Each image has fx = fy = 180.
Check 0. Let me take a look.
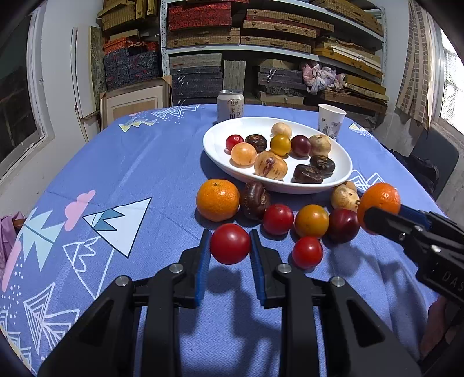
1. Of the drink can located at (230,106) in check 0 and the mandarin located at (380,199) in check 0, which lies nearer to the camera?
the mandarin
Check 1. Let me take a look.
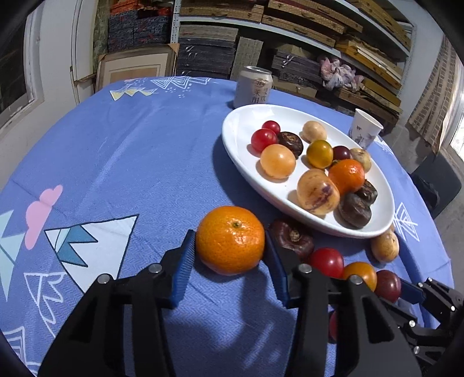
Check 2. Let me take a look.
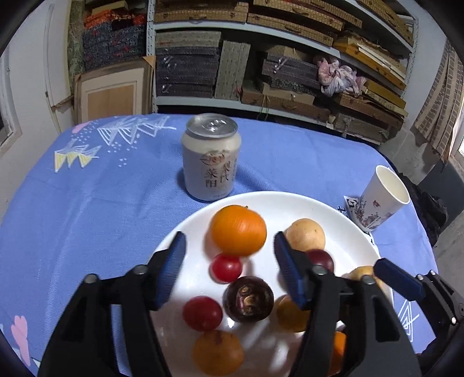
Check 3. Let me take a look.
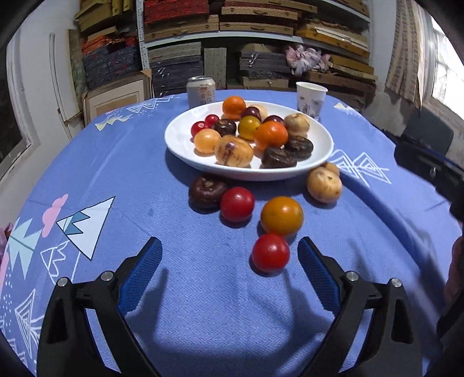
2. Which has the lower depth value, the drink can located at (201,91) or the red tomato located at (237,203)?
the red tomato
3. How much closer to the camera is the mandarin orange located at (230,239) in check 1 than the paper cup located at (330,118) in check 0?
9.4 in
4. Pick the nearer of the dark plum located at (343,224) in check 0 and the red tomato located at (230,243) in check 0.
the red tomato
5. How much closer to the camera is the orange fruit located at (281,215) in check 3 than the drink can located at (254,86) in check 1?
5.1 in
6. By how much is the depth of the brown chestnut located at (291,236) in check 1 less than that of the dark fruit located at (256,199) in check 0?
2.1 in
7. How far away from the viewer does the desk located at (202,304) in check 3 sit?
around 4.6 in
